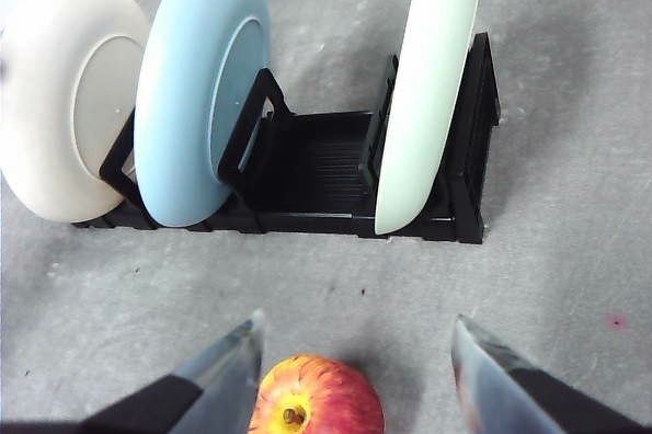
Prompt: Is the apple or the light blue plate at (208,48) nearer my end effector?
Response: The apple

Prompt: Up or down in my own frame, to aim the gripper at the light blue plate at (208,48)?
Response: Up

